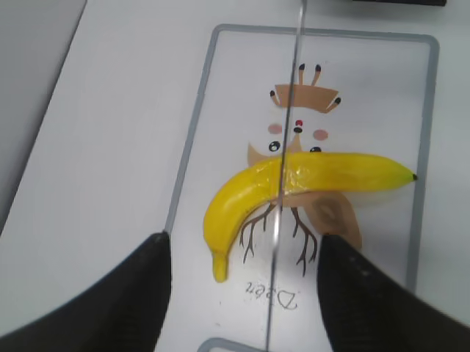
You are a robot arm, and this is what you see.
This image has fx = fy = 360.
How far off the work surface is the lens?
The camera is at 33.5 cm.
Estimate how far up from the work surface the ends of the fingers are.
The drop is 21.3 cm.
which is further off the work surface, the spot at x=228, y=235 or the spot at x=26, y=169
The spot at x=228, y=235 is higher.
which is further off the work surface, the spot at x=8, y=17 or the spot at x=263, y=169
The spot at x=8, y=17 is higher.
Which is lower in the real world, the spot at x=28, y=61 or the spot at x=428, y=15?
It's the spot at x=428, y=15.
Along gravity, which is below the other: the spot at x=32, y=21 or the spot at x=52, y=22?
The spot at x=52, y=22 is lower.
